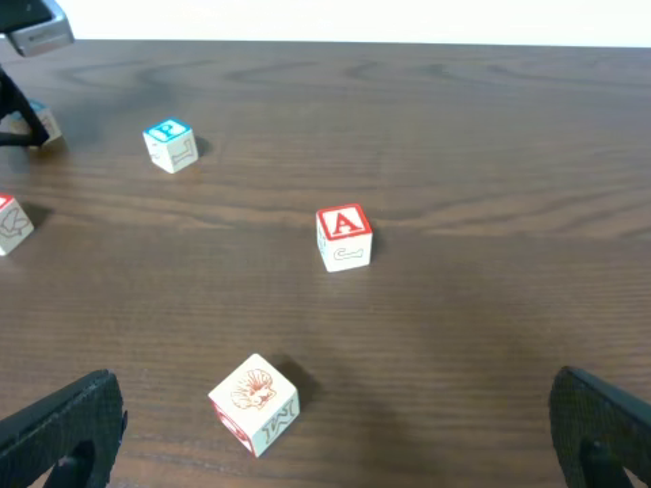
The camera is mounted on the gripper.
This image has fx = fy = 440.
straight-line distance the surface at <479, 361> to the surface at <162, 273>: 208 millimeters.
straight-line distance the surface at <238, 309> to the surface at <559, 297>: 204 millimeters.
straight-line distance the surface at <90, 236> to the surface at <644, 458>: 338 millimeters.
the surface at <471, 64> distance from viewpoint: 512 millimeters.
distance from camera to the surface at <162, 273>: 296 millimeters.
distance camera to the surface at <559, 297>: 278 millimeters.
